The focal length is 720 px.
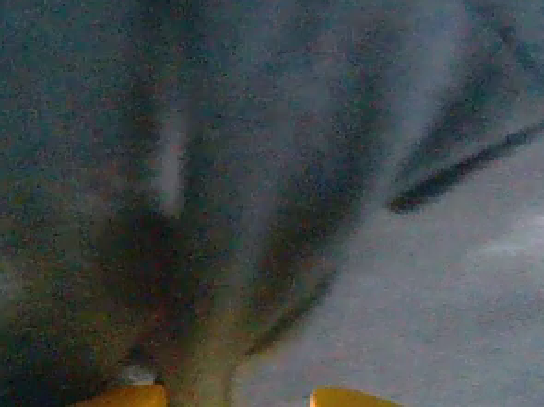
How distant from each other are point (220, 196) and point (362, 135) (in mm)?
18

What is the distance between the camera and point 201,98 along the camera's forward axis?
0.071 m

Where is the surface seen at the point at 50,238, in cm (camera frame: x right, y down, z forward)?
(-2.4, 0.4, 7.6)

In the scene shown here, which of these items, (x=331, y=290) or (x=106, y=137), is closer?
(x=106, y=137)

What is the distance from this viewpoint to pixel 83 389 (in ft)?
0.302

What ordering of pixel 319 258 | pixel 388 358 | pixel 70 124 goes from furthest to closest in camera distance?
pixel 388 358 → pixel 319 258 → pixel 70 124

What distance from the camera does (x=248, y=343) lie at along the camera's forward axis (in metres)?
0.099

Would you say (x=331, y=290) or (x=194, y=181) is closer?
(x=194, y=181)

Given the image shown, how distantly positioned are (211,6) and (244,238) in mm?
29

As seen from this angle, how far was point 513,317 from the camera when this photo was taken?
12.8cm

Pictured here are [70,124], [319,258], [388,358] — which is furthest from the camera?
[388,358]

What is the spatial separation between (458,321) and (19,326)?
72mm

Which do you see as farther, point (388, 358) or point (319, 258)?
point (388, 358)

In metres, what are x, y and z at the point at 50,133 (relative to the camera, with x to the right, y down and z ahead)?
(-0.021, -0.007, 0.068)

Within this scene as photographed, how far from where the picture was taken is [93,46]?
64 millimetres

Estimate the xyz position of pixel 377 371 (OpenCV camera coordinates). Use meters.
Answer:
(0.017, 0.028, 0.122)

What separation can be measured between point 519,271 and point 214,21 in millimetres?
73

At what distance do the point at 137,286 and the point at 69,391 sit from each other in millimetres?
19

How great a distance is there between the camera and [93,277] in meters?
0.081

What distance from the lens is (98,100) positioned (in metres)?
0.068

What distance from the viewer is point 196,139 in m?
0.074

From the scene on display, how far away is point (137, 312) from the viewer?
0.285 feet

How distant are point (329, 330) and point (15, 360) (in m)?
0.045
